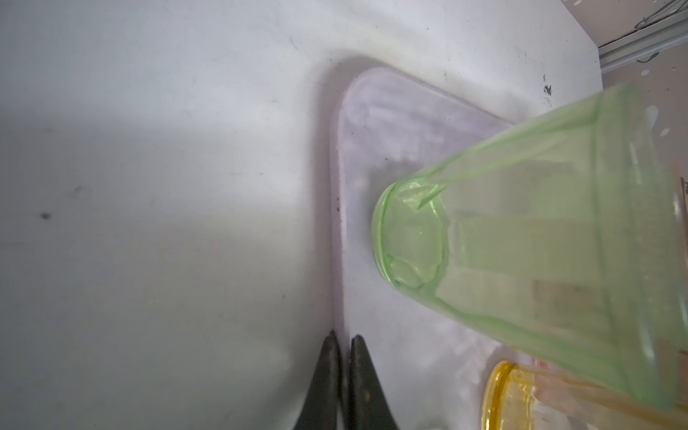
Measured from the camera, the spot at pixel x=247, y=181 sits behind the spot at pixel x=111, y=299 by 2.0 cm.
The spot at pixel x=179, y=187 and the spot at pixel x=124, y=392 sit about 5.3 cm from each other.
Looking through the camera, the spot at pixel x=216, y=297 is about 7.7 cm away.
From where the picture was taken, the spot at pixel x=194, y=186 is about 7.5 cm away.
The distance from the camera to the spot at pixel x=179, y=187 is 7.3 cm.
